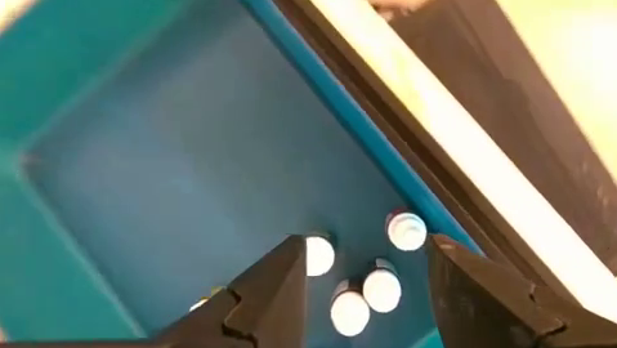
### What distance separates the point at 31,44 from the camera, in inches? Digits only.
8.1

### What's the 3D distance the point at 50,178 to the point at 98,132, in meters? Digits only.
0.041

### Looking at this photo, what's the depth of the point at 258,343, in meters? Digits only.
0.061

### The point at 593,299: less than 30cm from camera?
yep

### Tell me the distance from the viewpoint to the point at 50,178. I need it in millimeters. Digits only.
255

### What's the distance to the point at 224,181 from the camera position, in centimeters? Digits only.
24.2

